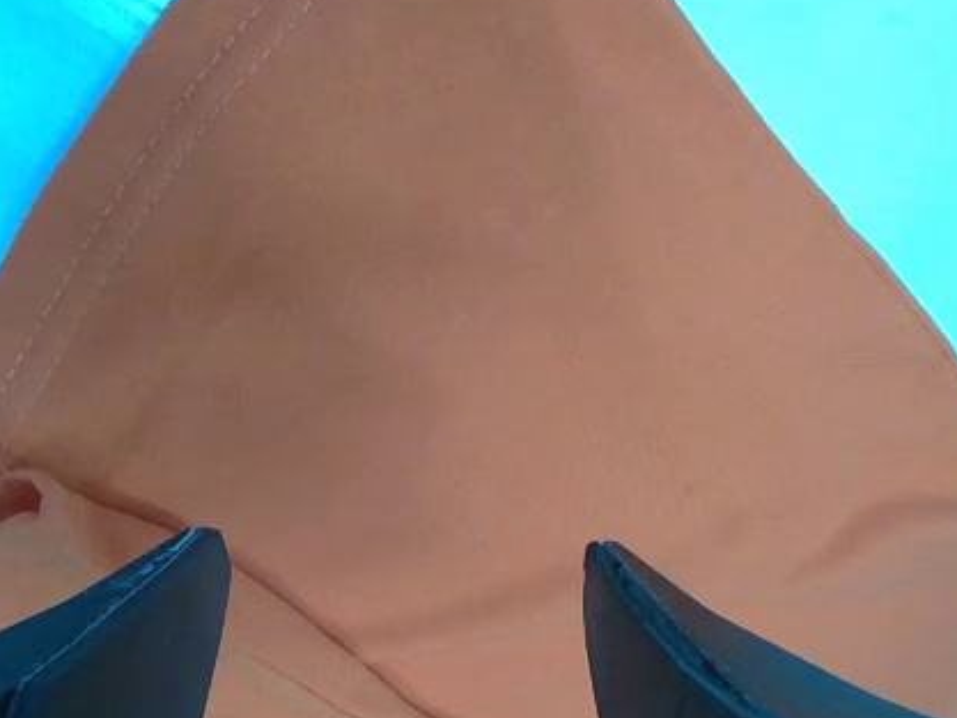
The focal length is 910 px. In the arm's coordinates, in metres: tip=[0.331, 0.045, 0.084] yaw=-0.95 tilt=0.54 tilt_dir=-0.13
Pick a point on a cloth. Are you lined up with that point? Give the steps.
Cloth: at (423, 281)
Where the gripper would land: (296, 388)
Gap right in the picture: about 0.031 m
Gap up in the picture: about 0.022 m
Picture right, in the arm's axes = (cos(yaw), sin(yaw)) = (cos(-0.95), sin(-0.95)) = (0.582, -0.813)
Picture up, in the arm's axes = (-sin(yaw), cos(yaw)) = (0.813, 0.582)
Move = gap right * picture right + gap up * picture up = 0.031 * (0.582, -0.813) + 0.022 * (0.813, 0.582) = (0.036, -0.012) m
Target = tip + move = (0.331, 0.045) + (0.036, -0.012) = (0.367, 0.033) m
Length of the move = sqrt(0.036^2 + (-0.012)^2) = 0.038 m
Lined up (within 0.02 m)? 0.038 >= 0.02, so no
